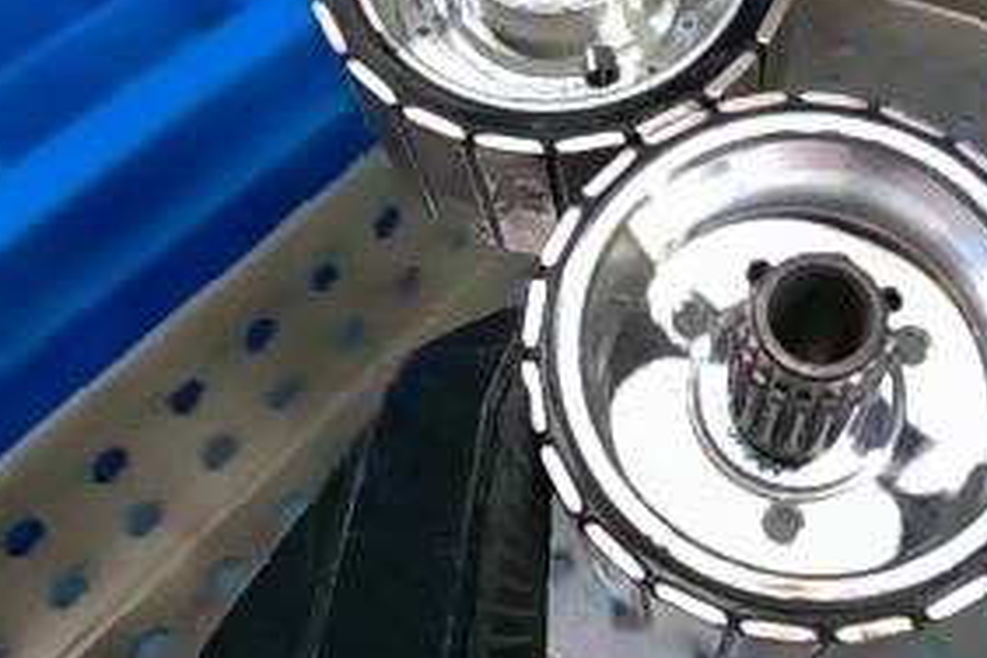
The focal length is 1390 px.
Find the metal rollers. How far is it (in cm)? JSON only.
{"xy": [810, 365], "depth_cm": 7.6}
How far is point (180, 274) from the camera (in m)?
0.220
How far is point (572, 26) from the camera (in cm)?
10.0
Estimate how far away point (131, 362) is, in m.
0.198
